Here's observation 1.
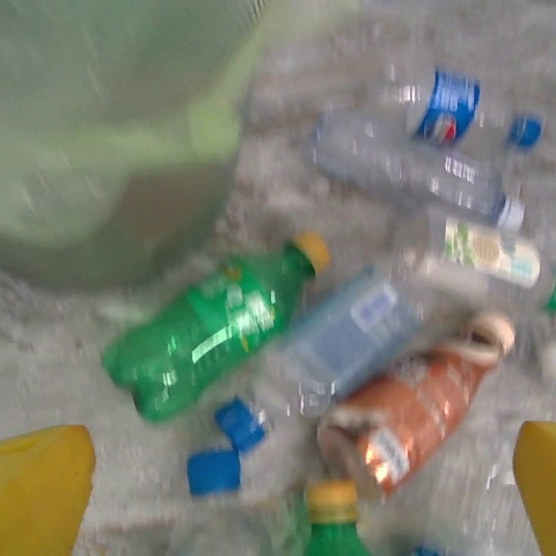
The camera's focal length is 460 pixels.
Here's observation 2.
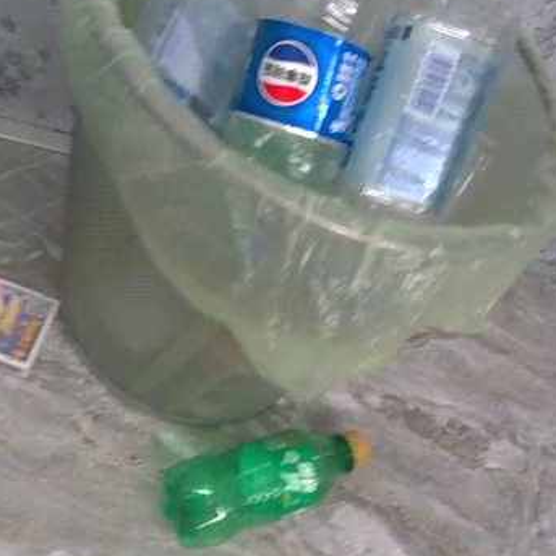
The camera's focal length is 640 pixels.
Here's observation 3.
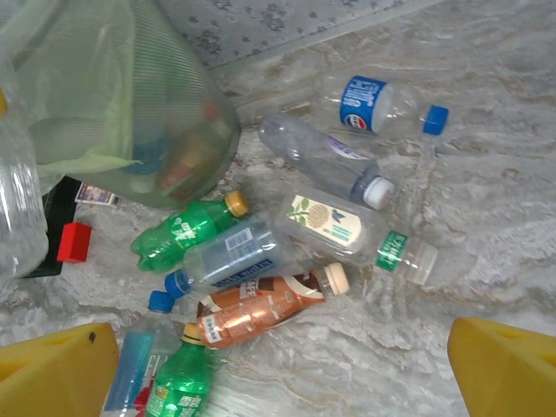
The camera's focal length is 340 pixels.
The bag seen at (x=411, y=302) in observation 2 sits 252 millimetres from the camera.
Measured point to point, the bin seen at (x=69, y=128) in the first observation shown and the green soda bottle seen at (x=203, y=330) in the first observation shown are 154 millimetres apart.
